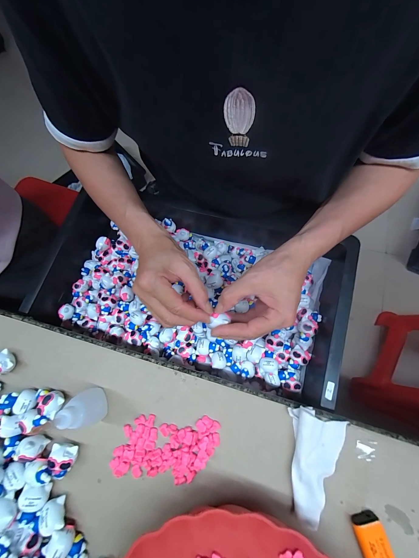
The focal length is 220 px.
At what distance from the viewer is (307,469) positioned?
20.7cm

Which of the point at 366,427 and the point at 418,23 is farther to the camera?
the point at 366,427

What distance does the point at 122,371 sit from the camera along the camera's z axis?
26.1 cm

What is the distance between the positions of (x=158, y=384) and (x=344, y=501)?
0.21 metres

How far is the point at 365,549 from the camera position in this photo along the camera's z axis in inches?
7.54

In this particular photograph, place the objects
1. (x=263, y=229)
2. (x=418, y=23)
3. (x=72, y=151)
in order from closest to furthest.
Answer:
1. (x=418, y=23)
2. (x=72, y=151)
3. (x=263, y=229)

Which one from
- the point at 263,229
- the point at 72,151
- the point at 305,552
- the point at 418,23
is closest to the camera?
the point at 418,23

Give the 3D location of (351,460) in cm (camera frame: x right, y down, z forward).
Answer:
(13.9, 17.9, 21.8)

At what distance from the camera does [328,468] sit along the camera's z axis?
0.21 meters

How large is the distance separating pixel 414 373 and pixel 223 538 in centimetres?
104.1

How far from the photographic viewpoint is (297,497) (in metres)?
0.21

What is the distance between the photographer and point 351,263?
307 millimetres

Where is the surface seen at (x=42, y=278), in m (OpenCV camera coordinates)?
(-0.260, -0.001, 0.341)

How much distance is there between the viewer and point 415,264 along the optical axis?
37.48 inches

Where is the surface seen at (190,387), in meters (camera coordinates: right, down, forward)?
(-0.023, 0.123, 0.249)

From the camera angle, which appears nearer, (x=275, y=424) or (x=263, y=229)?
(x=275, y=424)

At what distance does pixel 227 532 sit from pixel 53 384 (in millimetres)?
244

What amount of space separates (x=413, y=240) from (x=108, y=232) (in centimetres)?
123.6

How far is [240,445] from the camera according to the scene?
9.10 inches

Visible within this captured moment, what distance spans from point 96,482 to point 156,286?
220mm

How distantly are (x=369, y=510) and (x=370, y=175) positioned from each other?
34.7cm

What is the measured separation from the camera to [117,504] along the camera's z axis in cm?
22.1
